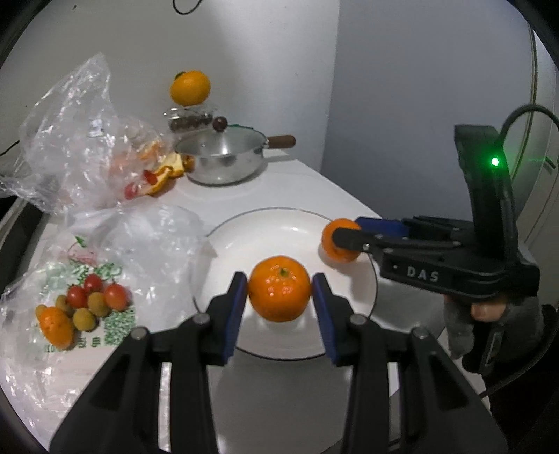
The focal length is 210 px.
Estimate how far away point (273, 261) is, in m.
0.124
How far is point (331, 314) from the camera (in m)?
0.084
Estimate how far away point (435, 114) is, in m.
0.349
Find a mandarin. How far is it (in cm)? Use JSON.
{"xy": [280, 292], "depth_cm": 11.1}
